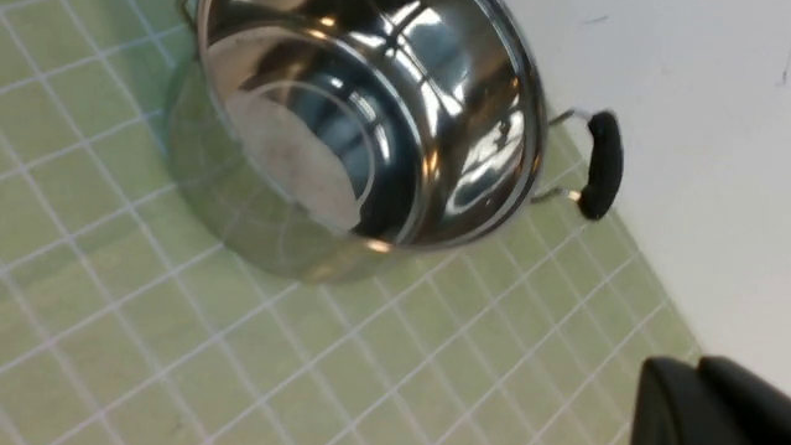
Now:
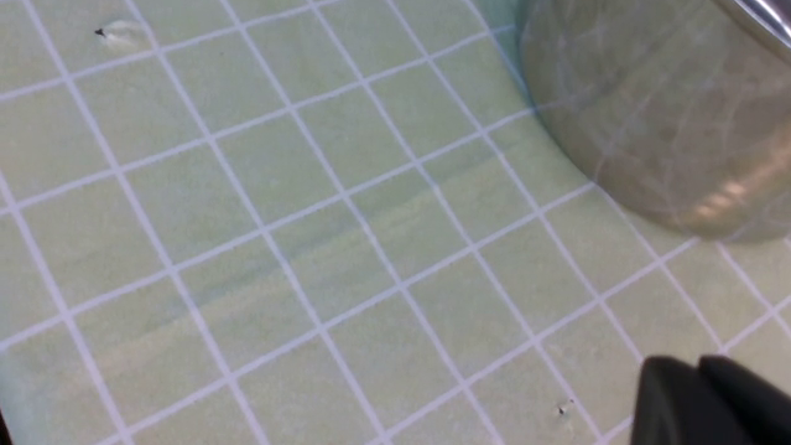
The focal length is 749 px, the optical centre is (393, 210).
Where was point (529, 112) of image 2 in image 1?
[173, 186]
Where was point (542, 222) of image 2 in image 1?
[175, 279]
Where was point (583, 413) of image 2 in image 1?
[193, 424]
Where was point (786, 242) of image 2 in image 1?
[374, 279]
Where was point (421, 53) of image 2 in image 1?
[78, 138]
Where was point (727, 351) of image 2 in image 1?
[312, 364]
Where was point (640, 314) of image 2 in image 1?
[248, 344]
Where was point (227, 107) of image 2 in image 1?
out of view
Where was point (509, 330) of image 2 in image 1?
[139, 368]
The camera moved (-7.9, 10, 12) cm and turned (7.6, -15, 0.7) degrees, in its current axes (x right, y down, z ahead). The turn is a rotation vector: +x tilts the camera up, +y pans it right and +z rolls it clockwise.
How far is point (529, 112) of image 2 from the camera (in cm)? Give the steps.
In image 1: (173, 186)
Lens distortion: small
Without the rotation = (173, 186) rotated by (-7.6, 15, -0.7) degrees = (375, 287)
Parallax in y = 287 - 112 = 175 px
Pixels from centre = 287 - 210 = 77 px
Depth = (focal length * move down - pixels from centre * move ahead) / parallax = (749 * 10 - 77 * 12) / 175 = (7490 - 924) / 175 = 6566 / 175 = 37.5 cm
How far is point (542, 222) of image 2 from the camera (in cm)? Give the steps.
In image 1: (175, 279)
Lens distortion: small
Without the rotation = (175, 279) rotated by (-7.6, 15, -0.7) degrees = (376, 378)
Parallax in x = 376 - 542 = -166 px
Pixels from centre = 376 - 393 = -17 px
Depth = (focal length * move right - pixels from centre * move ahead) / parallax = (749 * (-7.9) - (-17) * 12) / (-166) = (-5917.1 - (-204)) / (-166) = -5713.1 / (-166) = 34.4 cm
